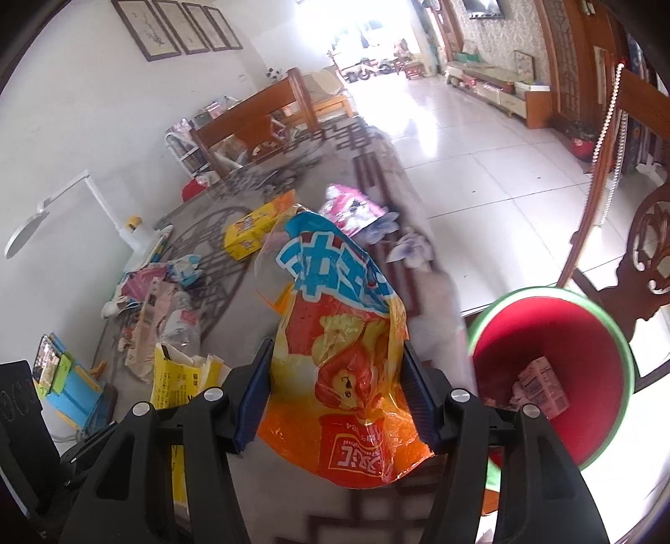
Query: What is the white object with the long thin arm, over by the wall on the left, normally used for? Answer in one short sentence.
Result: It looks like a desk lamp, which is used to light up a work area.
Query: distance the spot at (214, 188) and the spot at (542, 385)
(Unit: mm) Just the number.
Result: 980
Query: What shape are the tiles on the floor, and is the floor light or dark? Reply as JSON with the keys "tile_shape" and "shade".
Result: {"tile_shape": "square", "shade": "light"}
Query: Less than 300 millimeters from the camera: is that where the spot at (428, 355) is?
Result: yes
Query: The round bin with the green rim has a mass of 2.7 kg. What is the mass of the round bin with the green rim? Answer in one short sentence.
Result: The bin has a mass of 2.7 kg.
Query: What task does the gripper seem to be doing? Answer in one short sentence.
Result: It seems to be clearing up the table by picking up a plastic snack bag, perhaps to throw it away.
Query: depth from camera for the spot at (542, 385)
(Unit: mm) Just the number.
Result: 291
